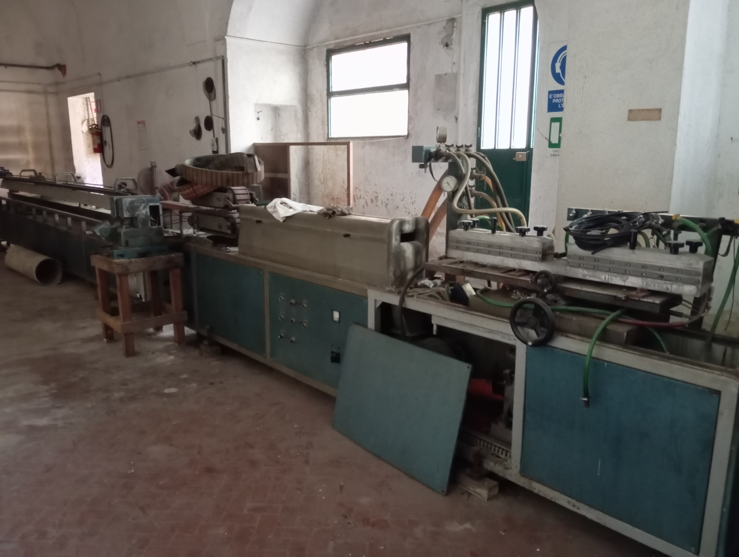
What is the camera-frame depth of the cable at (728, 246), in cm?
246.4
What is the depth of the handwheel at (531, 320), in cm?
246.1
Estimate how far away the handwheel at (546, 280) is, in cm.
261.8
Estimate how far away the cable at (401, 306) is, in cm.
319.9
